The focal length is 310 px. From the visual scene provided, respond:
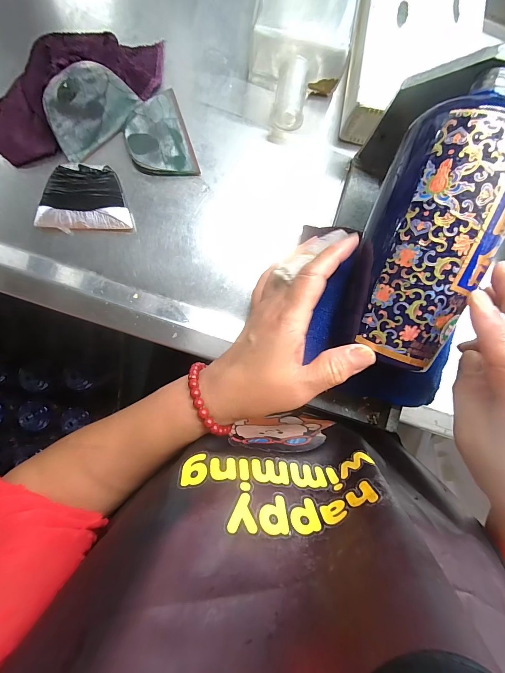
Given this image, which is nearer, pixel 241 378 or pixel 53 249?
pixel 241 378

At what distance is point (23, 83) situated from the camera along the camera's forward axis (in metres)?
0.282

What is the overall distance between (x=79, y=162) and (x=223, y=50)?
18.3 centimetres

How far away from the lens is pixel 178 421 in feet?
0.737

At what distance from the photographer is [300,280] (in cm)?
21.0

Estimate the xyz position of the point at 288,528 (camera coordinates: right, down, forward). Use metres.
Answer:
(0.021, 0.111, 0.177)

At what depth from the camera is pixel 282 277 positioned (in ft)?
0.735

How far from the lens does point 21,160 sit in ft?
0.955

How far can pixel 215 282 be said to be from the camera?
0.301 m

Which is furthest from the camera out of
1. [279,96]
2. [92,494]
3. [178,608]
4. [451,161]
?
[279,96]

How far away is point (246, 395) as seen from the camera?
0.205 metres

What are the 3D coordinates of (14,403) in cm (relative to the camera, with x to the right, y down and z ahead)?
(-56.4, 15.8, 72.8)

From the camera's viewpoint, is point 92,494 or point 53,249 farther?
point 53,249

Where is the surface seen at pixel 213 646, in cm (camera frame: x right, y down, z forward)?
(-1.6, 13.0, 12.8)

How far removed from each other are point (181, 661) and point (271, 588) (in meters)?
0.046

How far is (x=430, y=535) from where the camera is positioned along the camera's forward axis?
0.197 meters

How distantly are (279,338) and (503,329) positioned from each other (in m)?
0.127

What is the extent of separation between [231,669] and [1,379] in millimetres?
831

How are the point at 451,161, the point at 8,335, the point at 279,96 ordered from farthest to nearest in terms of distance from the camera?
the point at 8,335 → the point at 279,96 → the point at 451,161

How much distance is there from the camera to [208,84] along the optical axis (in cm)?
30.5

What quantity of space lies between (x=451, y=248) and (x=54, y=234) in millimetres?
328

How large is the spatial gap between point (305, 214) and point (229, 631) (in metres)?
0.318
